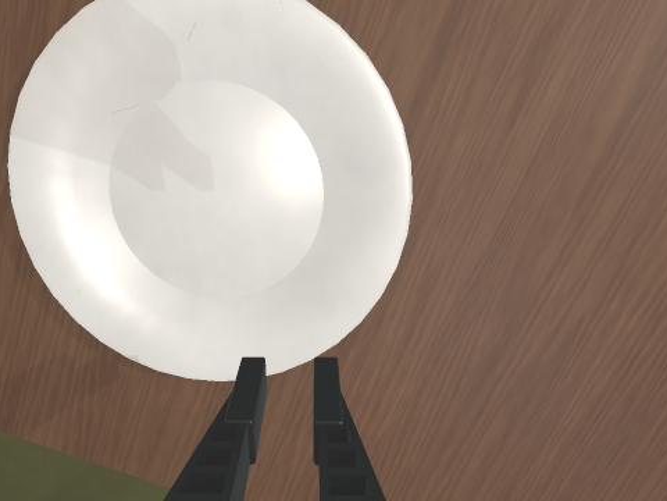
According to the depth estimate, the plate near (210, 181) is 238 millimeters from the camera.
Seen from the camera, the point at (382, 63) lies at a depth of 229 millimeters.
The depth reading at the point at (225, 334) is 253 millimeters.
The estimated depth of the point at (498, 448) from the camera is 290 millimeters.
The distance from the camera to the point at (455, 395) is 280 millimeters.
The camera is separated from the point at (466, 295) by 263 millimeters.
